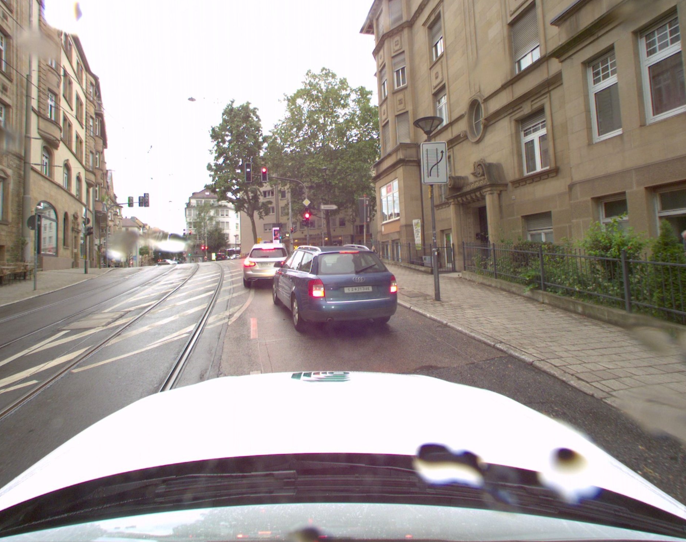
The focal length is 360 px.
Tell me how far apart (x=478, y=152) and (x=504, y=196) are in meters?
2.37

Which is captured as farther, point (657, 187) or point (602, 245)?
point (657, 187)

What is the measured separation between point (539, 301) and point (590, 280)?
1.05m

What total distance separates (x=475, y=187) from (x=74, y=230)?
93.4 feet

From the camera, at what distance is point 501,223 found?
12714mm

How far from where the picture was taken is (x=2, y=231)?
15289 mm

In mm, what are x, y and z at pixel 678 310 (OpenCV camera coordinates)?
(4472, 491, 5222)

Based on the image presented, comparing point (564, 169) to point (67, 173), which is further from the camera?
point (67, 173)

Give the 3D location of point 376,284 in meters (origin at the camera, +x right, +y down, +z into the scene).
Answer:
(0.51, 0.19, 5.82)

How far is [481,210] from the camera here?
47.8 ft

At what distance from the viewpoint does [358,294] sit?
5.70 m

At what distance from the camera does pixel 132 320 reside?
707cm

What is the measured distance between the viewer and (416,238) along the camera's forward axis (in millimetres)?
17688

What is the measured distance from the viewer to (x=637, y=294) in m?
6.18

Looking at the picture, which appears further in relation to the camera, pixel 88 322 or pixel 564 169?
pixel 564 169

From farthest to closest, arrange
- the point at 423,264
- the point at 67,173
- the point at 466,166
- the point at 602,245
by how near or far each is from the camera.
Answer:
1. the point at 67,173
2. the point at 423,264
3. the point at 466,166
4. the point at 602,245

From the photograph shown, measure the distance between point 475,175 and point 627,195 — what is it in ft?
22.5

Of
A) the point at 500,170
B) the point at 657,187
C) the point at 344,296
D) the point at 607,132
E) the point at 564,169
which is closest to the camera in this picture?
the point at 344,296

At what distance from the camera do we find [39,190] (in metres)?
19.1

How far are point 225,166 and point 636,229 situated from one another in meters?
49.3

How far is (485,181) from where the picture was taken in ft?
43.1

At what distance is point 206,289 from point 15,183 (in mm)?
13773

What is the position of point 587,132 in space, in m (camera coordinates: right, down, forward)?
(5.64, -3.21, 8.47)
